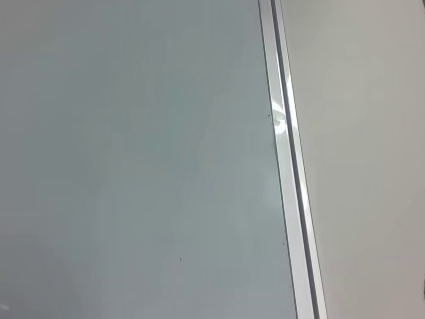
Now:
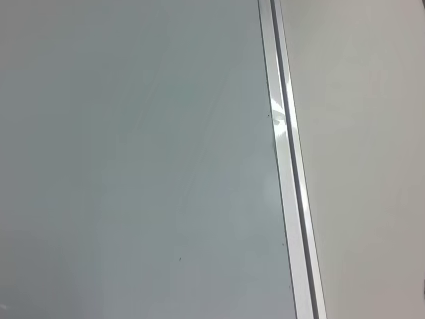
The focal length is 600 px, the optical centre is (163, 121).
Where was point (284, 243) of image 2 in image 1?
[284, 242]
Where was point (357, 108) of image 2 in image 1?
[357, 107]
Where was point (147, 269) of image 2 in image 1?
[147, 269]
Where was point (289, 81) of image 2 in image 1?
[289, 79]
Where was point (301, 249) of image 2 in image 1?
[301, 248]
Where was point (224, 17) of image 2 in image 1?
[224, 16]
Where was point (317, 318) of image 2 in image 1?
[317, 318]
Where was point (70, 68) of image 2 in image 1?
[70, 67]
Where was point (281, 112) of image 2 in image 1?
[281, 112]
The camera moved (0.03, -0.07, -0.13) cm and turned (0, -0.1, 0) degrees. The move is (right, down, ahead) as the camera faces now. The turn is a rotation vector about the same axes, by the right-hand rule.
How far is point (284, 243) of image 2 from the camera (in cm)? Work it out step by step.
Match in image 1: (284, 242)
Lens distortion: small
Without the rotation = (284, 242) rotated by (0, 0.1, 0) degrees = (285, 242)
Parallax in x = 285 - 284 = 1 px, too small to triangulate
Depth by eye: about 38.2 cm
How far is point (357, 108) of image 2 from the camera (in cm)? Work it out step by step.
Match in image 1: (357, 107)
Lens distortion: small
Without the rotation = (357, 107) rotated by (0, 0.1, 0) degrees = (358, 107)
Parallax in x = 358 - 357 = 1 px, too small to triangulate
Depth by eye: about 44.3 cm
